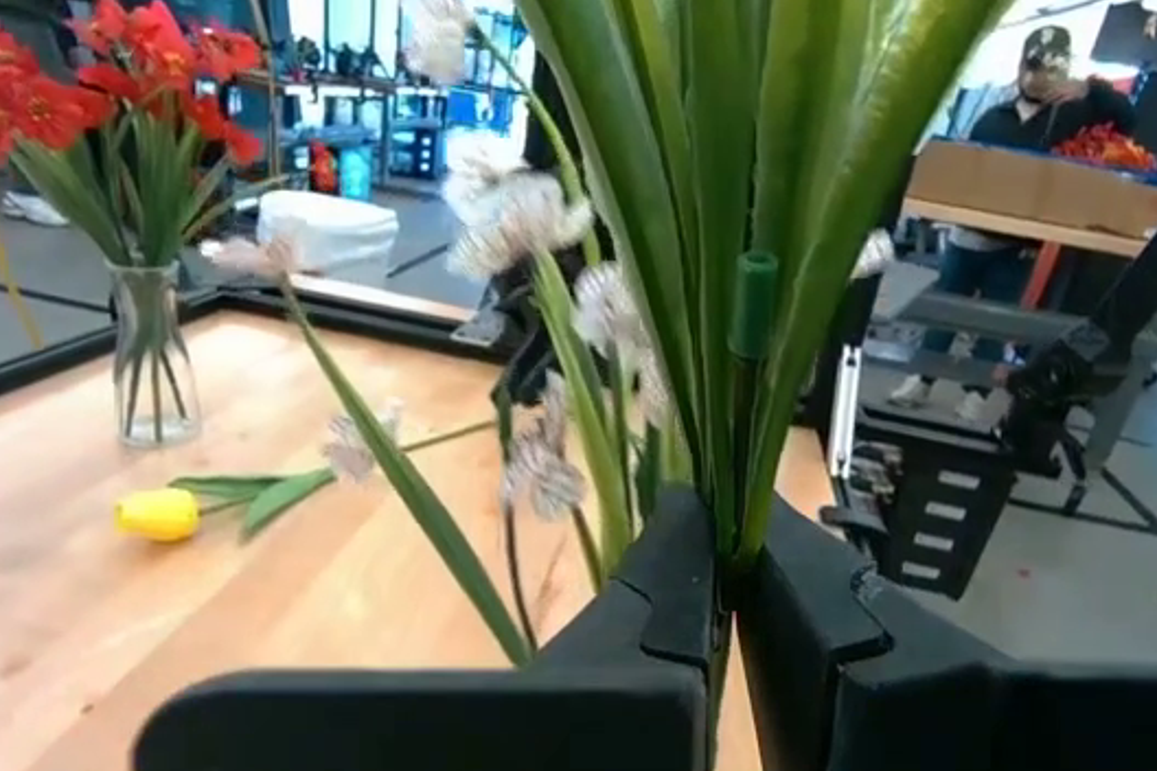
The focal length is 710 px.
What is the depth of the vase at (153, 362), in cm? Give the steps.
True span: about 14.6 cm
Edge pixels: (145, 267), (161, 446)
Span in the image = sqrt((161 - 145)^2 + (446 - 267)^2) = 180 px
Depth = focal length * true span / span in the image = 710 * 14.6 / 180 = 57.6 cm
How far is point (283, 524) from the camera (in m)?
0.497
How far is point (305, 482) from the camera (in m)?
0.547
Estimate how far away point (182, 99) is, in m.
0.495
